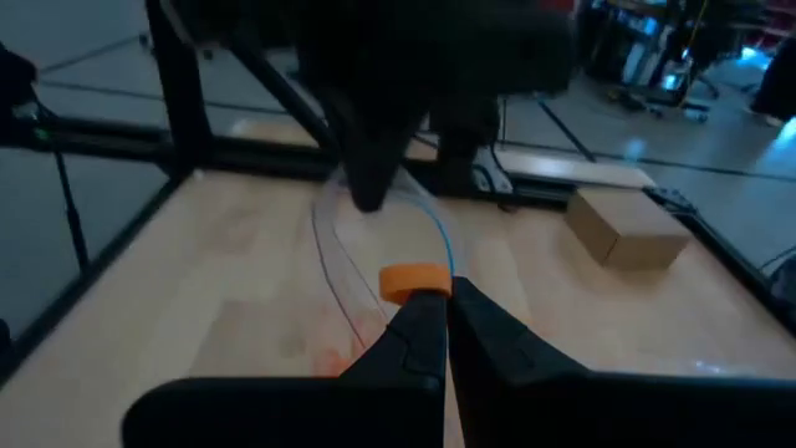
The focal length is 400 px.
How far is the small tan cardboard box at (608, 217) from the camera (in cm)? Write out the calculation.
True size ≈ 14.4 cm
Edges: (577, 191), (667, 265)
Size in the image = sqrt((667 - 577)^2 + (265 - 191)^2) = 117 px
Depth = focal length * true size / size in the image = 400 * 14.4 / 117 = 49.2 cm
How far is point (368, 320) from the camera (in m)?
0.377
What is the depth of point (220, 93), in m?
2.665
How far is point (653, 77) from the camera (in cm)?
406.5
